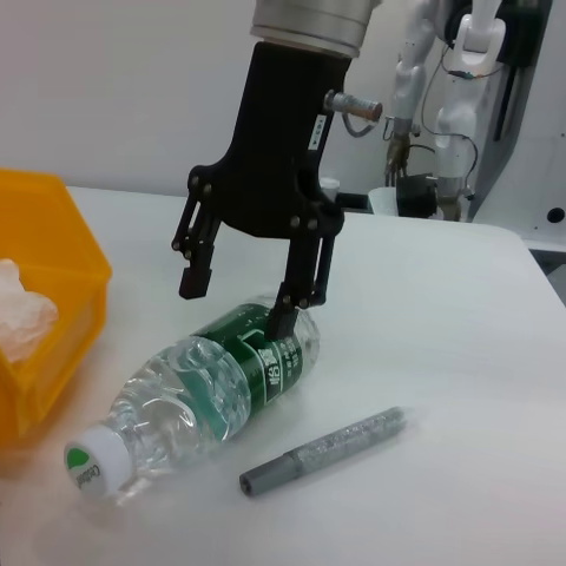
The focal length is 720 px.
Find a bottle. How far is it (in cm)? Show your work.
Location: (197, 392)
Edge pixels: (163, 350), (219, 444)
Apparent size = √((219 − 163)² + (444 − 350)²) = 109 px
Real size ≈ 5.8 cm
Depth = focal length × real size / apparent size = 720 × 5.8 / 109 = 38.3 cm
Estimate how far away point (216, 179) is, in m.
0.36
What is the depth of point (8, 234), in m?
0.46
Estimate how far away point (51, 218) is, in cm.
45.1
